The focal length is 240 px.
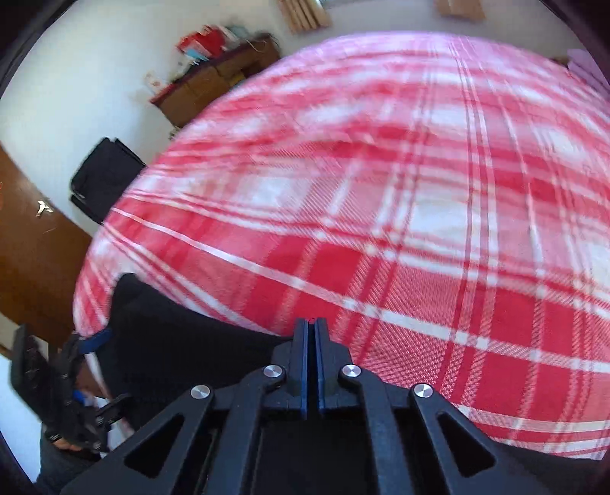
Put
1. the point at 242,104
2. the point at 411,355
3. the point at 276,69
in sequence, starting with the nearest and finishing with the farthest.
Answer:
the point at 411,355 → the point at 242,104 → the point at 276,69

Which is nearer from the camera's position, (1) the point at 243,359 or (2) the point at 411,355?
(2) the point at 411,355

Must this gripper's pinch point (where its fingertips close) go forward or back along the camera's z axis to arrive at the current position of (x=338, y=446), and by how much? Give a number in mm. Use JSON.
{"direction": "back", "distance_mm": 50}

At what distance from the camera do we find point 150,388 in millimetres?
145

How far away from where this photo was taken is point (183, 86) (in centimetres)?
115.9

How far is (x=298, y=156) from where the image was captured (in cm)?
24.1

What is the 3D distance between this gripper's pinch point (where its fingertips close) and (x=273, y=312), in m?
0.037

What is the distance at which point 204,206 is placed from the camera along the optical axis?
26.1 centimetres

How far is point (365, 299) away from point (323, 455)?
94 mm

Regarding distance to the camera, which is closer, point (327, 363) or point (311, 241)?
point (327, 363)

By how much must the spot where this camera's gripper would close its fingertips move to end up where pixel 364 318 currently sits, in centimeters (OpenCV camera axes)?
(3.4, -0.2, 0.6)

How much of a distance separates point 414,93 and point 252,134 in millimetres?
258

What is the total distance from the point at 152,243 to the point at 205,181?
4.43 inches

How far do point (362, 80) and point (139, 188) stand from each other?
0.490 meters

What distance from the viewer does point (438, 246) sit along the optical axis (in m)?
0.139

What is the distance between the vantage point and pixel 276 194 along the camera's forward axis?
8.69 inches

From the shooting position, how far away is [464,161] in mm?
161

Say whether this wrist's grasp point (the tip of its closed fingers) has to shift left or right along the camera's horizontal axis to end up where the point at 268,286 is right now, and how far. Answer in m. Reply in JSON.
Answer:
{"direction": "left", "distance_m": 0.029}

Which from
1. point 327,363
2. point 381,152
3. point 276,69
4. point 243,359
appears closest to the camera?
point 327,363

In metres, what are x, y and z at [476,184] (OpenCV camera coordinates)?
(0.138, -0.063, 0.147)

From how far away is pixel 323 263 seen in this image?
16.2 cm

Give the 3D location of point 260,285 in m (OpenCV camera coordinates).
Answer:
(-0.035, 0.017, 0.171)

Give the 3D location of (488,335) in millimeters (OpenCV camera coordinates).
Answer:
(104, 42, 100)

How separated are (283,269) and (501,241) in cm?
16.0

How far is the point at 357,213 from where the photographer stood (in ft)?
0.569

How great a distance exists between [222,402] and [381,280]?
0.375 feet

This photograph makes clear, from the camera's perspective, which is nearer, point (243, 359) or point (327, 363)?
point (327, 363)
